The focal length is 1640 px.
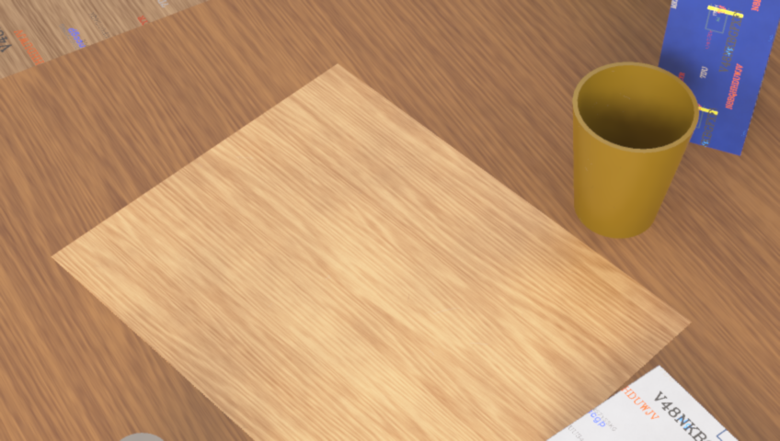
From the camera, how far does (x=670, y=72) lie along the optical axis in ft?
3.66

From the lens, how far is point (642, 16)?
1.24 m

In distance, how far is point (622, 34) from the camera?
4.026ft

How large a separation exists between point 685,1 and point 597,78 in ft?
0.25

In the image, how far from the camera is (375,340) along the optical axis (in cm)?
103.8

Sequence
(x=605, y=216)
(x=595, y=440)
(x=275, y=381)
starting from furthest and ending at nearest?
(x=605, y=216)
(x=275, y=381)
(x=595, y=440)

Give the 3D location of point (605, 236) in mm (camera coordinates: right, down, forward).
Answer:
(145, 11, 1099)

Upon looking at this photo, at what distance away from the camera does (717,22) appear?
1.07m

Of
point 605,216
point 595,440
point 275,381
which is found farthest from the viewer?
point 605,216

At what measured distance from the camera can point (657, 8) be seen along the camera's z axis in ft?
4.09

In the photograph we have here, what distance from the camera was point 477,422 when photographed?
3.282 ft

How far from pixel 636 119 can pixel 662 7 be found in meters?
0.18

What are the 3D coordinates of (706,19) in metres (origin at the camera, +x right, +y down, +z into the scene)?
(0.207, -0.131, 1.071)

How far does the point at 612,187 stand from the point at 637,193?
0.057 feet

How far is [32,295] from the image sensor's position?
105.4cm

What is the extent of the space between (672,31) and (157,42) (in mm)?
378

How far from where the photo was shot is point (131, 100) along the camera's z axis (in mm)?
1168

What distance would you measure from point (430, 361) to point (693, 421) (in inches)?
6.71

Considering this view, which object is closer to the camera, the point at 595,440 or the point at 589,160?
the point at 595,440

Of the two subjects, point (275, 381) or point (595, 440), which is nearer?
point (595, 440)

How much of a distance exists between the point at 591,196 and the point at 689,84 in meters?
0.12

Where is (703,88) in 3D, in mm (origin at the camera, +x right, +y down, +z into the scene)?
(213, -90, 1115)
